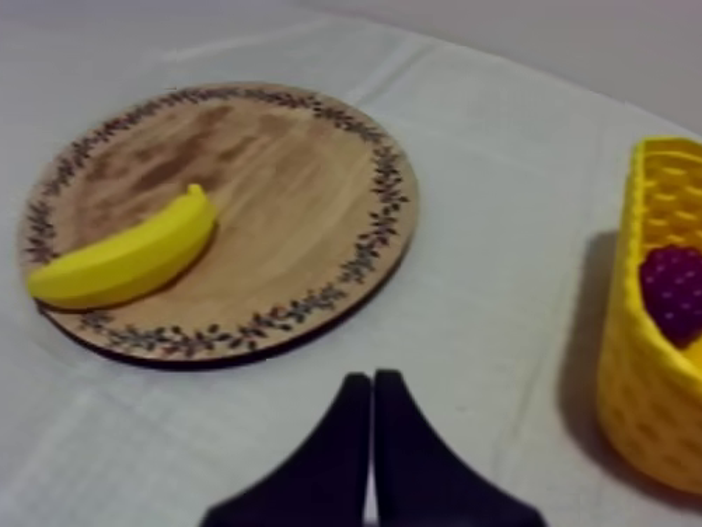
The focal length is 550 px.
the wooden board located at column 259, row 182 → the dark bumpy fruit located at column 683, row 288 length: 0.311 metres
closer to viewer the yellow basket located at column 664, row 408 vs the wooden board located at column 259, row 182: the yellow basket
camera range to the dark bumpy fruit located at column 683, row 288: 0.301 metres
